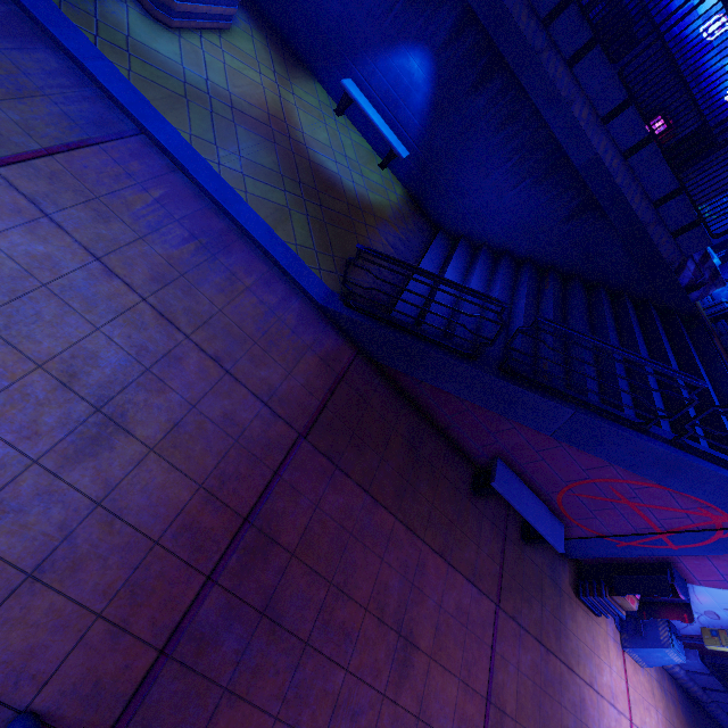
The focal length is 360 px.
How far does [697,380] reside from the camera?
209 inches

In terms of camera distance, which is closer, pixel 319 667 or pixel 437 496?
pixel 319 667

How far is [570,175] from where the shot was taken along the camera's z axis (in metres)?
9.45

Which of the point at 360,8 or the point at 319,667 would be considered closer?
the point at 319,667

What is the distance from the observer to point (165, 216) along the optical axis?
5.47 m

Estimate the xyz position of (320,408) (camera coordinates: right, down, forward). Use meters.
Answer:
(-0.71, 0.73, 5.93)

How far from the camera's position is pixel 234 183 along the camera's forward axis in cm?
654

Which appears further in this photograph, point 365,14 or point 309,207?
point 365,14

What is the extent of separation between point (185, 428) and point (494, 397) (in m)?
5.04

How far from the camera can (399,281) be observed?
8.84 meters

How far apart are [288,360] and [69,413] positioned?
2853 mm

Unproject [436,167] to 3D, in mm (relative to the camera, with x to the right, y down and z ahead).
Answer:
(2077, -5643, 10469)

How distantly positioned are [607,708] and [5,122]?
14479mm

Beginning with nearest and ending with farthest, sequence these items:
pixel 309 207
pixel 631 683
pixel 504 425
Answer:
pixel 504 425
pixel 309 207
pixel 631 683

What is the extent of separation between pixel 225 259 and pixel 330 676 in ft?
19.6

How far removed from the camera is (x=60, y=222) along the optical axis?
177 inches

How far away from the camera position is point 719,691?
32.4 ft

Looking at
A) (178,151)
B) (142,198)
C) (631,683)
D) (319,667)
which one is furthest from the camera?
(631,683)

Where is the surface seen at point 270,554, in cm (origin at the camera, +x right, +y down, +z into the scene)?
(-117, 238, 455)

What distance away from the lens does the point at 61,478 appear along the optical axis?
3.58 metres

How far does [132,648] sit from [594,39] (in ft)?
42.3

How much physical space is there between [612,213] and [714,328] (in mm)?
12128

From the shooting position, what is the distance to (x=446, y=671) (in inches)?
218
